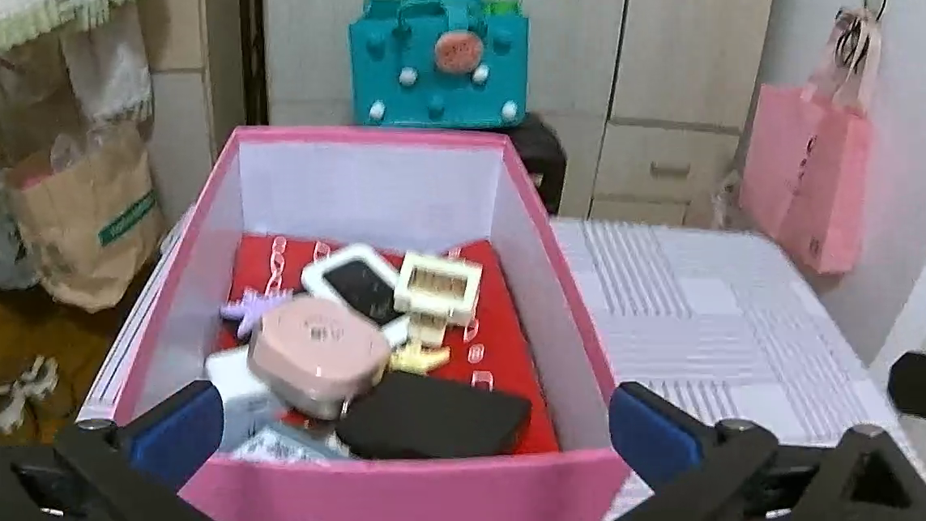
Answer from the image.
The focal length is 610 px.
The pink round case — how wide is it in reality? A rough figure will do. 8 cm or so.
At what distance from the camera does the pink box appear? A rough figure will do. The depth is 21 cm.
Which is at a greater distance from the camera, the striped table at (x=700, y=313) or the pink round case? Probably the striped table.
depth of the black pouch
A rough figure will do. Maybe 30 cm.
